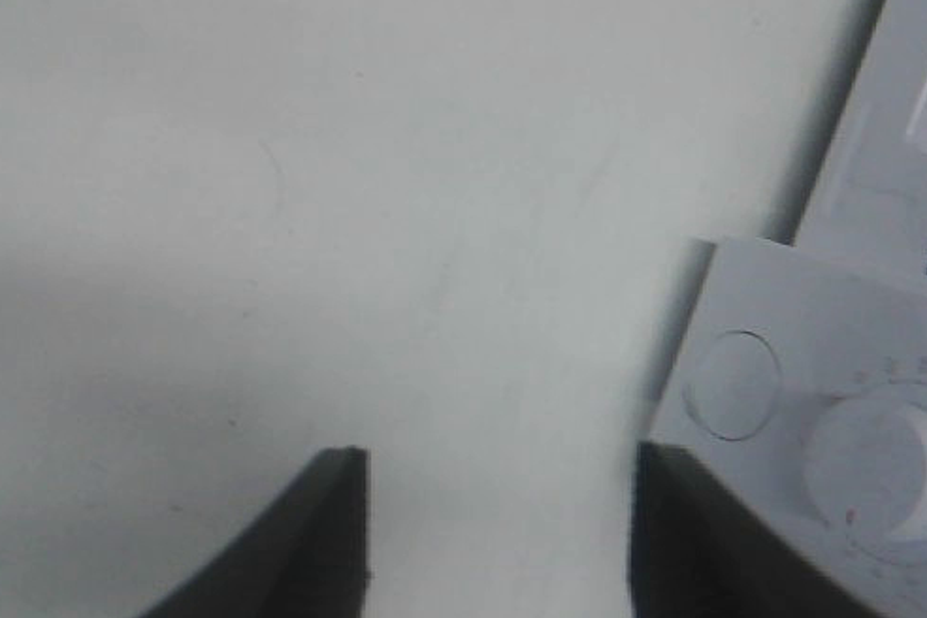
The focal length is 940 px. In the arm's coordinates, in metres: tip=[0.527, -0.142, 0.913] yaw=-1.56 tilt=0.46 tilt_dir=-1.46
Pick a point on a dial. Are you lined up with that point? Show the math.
Dial: at (888, 468)
Spot straight below the gripper: (223, 218)
Offset right in the picture ≈ 0.139 m
Offset up in the picture ≈ -0.055 m
Picture right, in the arm's axes = (cos(yaw), sin(yaw)) = (cos(-1.56), sin(-1.56)) = (0.011, -1.000)
Picture up, in the arm's axes = (-sin(yaw), cos(yaw)) = (1.000, 0.011)
Move = offset right × picture right + offset up × picture up = 0.139 × (0.011, -1.000) + (-0.055) × (1.000, 0.011) = (-0.053, -0.140) m
Target = tip + move = (0.527, -0.142) + (-0.053, -0.140) = (0.474, -0.282) m
Distance to move = √((-0.053)² + (-0.140)²) = 0.150 m
Lined up (within 0.02 m)? 0.150 ≥ 0.02, so no
